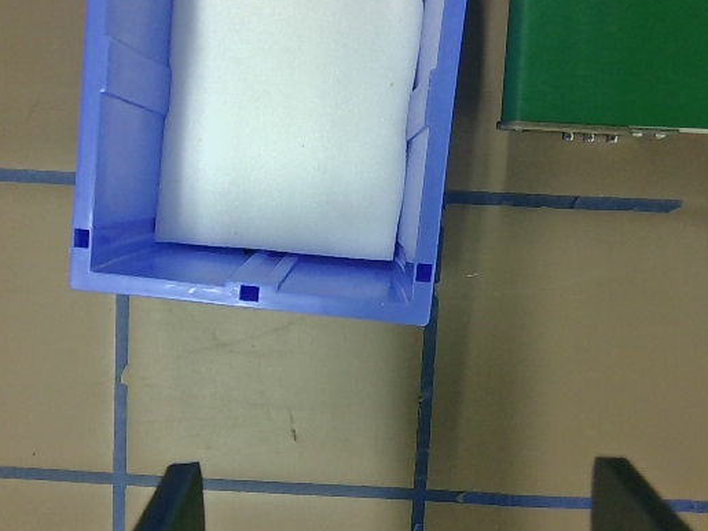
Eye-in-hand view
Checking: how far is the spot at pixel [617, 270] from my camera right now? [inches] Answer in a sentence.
Looking through the camera, the spot at pixel [617, 270] is about 19.4 inches away.

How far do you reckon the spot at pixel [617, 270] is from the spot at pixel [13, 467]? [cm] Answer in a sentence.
The Euclidean distance from the spot at pixel [617, 270] to the spot at pixel [13, 467] measures 51.0 centimeters.

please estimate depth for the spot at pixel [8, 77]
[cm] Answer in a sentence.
The camera is separated from the spot at pixel [8, 77] by 47.6 centimeters.

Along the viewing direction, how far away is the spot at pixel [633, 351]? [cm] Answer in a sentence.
From the lens, the spot at pixel [633, 351] is about 50.1 centimeters away.

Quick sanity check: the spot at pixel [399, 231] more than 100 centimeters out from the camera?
no

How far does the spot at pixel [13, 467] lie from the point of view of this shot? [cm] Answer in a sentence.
Relative to the camera, the spot at pixel [13, 467] sits at a depth of 52.2 centimeters.

